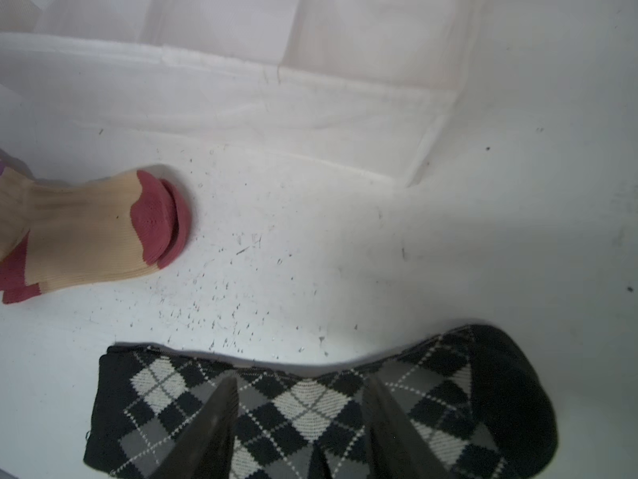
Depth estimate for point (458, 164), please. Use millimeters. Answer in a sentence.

Relative to the camera, point (458, 164) sits at a depth of 196 mm.

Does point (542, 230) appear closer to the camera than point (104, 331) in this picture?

yes

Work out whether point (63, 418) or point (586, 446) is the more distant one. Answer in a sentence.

Of point (63, 418) and point (586, 446), the one with the larger depth is point (63, 418).

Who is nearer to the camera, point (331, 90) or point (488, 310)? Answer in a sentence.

Measured from the camera, the closer of point (331, 90) and point (488, 310) is point (331, 90).

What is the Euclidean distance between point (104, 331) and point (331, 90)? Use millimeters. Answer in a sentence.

From point (104, 331) to point (331, 90) it is 246 mm.

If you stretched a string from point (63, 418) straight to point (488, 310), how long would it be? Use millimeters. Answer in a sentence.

The distance separating point (63, 418) and point (488, 310) is roughly 329 mm.

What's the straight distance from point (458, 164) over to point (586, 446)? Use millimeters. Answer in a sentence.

The vector from point (458, 164) to point (586, 446) has a length of 172 mm.

